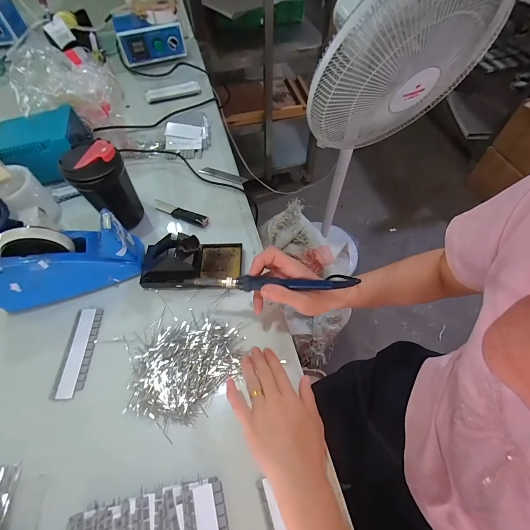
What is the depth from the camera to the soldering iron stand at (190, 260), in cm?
44.4
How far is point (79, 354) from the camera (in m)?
0.40
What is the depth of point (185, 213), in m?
0.52
